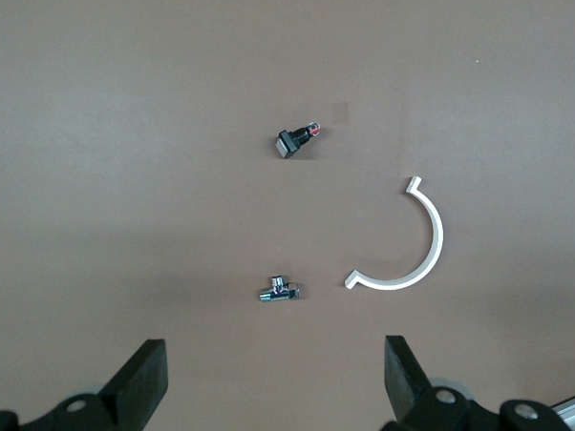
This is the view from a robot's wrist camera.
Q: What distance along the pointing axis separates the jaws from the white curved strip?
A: 38.4 cm ahead.
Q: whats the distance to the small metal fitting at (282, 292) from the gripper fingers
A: 40.2 cm away.
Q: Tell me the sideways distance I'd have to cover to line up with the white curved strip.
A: About 19.2 cm to the right, I think.
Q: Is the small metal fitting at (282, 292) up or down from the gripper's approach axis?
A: Shift down.
